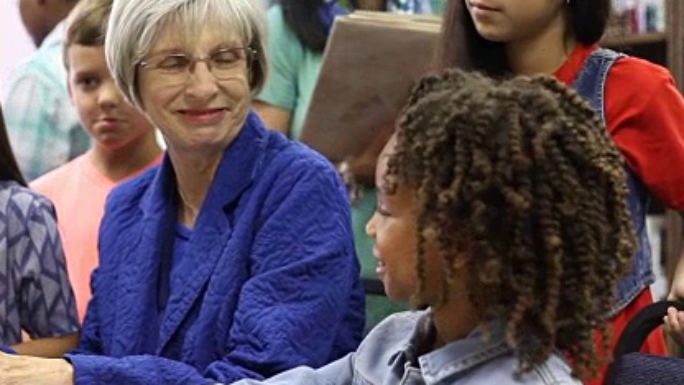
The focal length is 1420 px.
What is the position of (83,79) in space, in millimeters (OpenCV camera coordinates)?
(-435, -189, 2388)

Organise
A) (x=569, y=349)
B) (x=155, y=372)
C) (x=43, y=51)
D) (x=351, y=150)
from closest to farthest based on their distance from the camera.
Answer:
(x=569, y=349) < (x=155, y=372) < (x=351, y=150) < (x=43, y=51)

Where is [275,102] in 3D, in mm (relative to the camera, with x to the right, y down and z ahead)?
(-113, -153, 2425)

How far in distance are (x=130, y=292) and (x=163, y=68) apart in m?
0.29

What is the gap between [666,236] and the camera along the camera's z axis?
11.7 ft

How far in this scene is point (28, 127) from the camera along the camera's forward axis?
2.86 meters

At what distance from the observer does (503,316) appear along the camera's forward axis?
1251 millimetres

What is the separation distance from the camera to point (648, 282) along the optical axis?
5.56ft

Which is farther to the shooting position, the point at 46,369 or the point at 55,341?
the point at 55,341

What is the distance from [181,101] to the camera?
1802 millimetres

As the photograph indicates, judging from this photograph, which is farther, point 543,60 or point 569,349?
point 543,60

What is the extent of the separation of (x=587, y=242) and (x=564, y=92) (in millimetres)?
149

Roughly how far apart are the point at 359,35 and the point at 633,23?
1.80 meters

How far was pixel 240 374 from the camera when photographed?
1.56 meters

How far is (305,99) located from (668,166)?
33.9 inches

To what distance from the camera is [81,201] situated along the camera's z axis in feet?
7.66

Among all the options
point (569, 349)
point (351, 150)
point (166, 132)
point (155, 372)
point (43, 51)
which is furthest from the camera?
point (43, 51)

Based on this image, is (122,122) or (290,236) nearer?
(290,236)

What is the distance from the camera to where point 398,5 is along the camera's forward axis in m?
2.57

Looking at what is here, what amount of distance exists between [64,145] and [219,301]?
1.26 metres

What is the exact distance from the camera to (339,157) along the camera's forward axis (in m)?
2.22

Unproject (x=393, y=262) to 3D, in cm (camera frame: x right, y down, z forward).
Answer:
(5, 6, 129)

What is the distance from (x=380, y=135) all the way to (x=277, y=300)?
1.92ft
